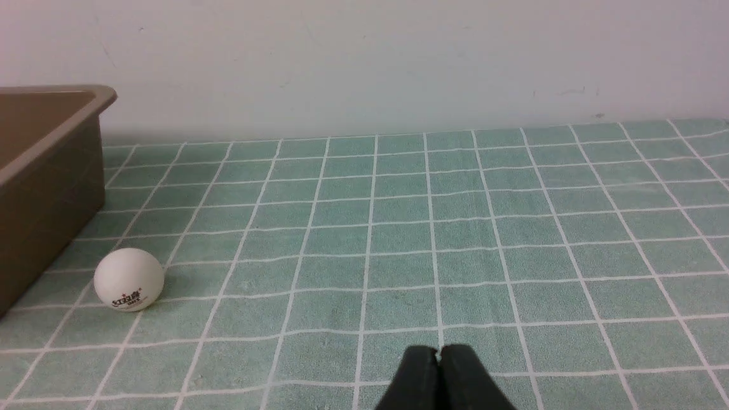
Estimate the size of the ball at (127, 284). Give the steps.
Real size ≈ 3.9 cm
Endpoints: (122, 311), (135, 248)
Size in pixels = √((135 − 122)² + (311 − 248)²) = 64 px
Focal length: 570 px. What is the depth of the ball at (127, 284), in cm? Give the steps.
Depth = focal length × real size ÷ size in pixels = 570 × 3.9 ÷ 64 = 34.7 cm
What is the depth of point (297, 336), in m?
0.342
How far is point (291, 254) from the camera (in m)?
0.409
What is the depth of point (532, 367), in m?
0.316
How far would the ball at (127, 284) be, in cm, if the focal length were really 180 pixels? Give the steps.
Depth = focal length × real size ÷ size in pixels = 180 × 3.9 ÷ 64 = 11.0 cm
